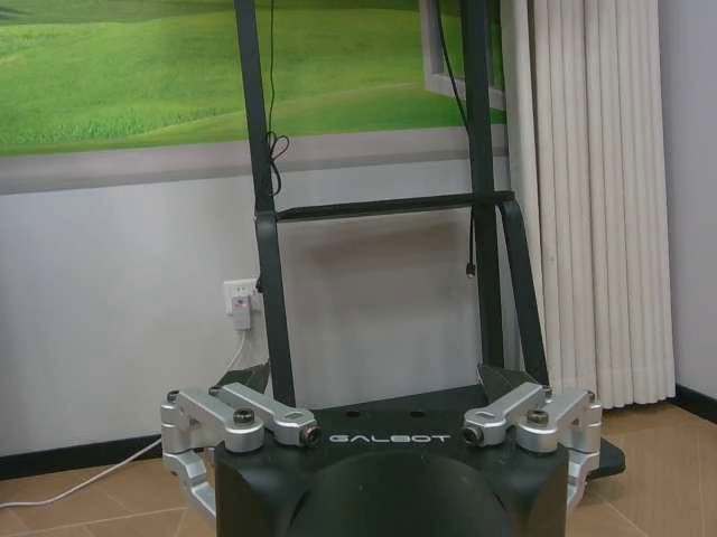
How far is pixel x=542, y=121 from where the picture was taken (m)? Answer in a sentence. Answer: The estimated depth of pixel x=542, y=121 from the camera is 1.021m.
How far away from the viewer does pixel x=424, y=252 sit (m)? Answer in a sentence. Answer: Relative to the camera, pixel x=424, y=252 sits at a depth of 1.167m.
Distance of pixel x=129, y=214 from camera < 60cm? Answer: No.
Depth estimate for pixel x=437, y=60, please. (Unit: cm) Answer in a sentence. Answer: In this image, the depth of pixel x=437, y=60 is roughly 112.0cm.
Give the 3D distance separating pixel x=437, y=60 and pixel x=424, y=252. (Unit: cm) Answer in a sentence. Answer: A straight line from pixel x=437, y=60 to pixel x=424, y=252 would be 49.5cm long.
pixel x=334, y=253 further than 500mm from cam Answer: Yes.
